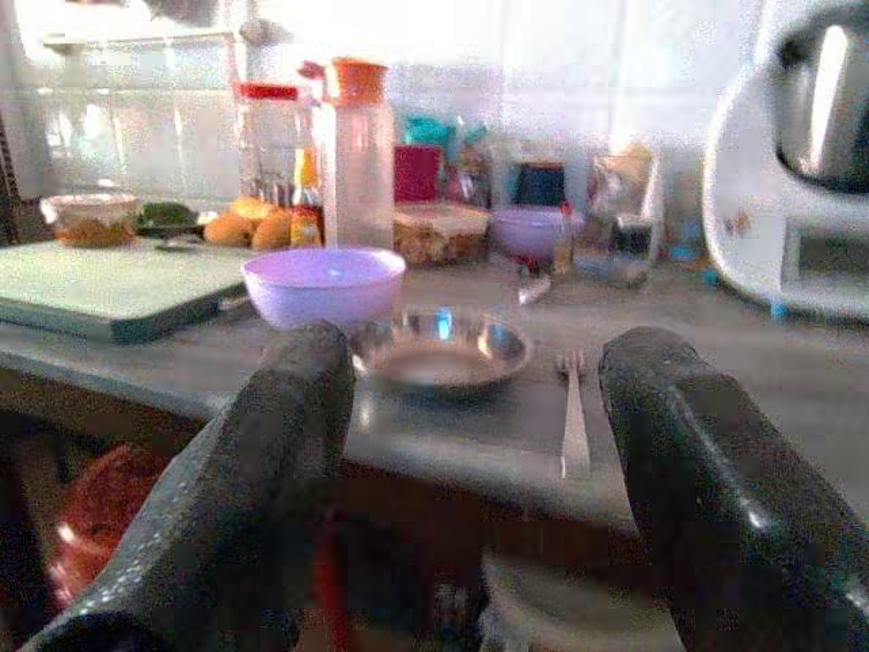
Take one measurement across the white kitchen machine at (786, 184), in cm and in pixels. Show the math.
Actual size ≈ 30.5 cm
Edges: (786, 37), (786, 309)
Size in pixels = 309 − 37 = 272 px
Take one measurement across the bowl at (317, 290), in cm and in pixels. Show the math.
Actual size ≈ 12.1 cm
Edges: (249, 290), (398, 290)
Size in pixels = 398 − 249 = 149 px
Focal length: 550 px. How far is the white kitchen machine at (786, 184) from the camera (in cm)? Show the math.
Distance from the camera = focal length × actual size / size in pixels = 550 × 30.5 / 272 = 61.7 cm
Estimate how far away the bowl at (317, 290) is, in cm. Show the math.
Distance from the camera = focal length × actual size / size in pixels = 550 × 12.1 / 149 = 44.7 cm
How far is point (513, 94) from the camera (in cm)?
87.6
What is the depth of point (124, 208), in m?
0.76
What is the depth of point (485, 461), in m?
0.31
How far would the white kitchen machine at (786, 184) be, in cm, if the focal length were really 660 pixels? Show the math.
Distance from the camera = focal length × actual size / size in pixels = 660 × 30.5 / 272 = 74.0 cm
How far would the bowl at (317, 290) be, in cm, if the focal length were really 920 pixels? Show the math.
Distance from the camera = focal length × actual size / size in pixels = 920 × 12.1 / 149 = 74.7 cm
